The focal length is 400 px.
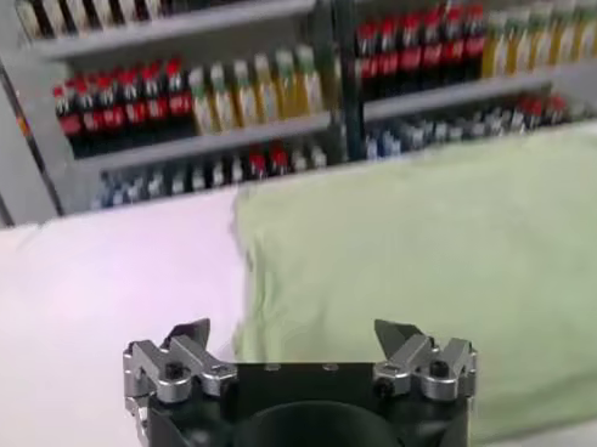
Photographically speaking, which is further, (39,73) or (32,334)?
(39,73)

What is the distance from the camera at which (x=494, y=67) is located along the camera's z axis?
52.85 inches

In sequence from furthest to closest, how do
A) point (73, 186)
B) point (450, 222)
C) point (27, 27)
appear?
point (73, 186), point (27, 27), point (450, 222)

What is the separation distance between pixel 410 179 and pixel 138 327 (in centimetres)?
40.8

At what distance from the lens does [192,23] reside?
114.0 centimetres

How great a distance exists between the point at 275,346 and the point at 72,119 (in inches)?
46.72

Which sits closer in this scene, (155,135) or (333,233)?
(333,233)

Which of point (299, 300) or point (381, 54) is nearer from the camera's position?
point (299, 300)

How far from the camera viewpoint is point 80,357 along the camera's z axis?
0.345 metres

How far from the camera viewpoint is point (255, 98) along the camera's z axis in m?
1.264

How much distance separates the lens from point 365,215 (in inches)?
19.86

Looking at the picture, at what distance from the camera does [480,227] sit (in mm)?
449

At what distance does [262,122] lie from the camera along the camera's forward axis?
129.6cm

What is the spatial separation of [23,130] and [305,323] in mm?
1154

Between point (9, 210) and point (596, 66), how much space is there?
251.1cm

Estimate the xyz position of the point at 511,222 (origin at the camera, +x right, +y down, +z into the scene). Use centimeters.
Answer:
(23.1, -0.1, 44.9)

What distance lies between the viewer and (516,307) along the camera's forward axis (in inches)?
13.09

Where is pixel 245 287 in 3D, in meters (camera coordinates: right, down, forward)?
(-0.055, 0.065, 0.406)

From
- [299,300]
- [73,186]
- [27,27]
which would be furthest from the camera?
[73,186]

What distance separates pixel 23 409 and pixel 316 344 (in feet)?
0.789

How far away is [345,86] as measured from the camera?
3.890 ft

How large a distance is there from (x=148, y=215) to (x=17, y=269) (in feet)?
0.608

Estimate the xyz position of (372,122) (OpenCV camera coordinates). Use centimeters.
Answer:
(28.4, -39.2, 156.7)
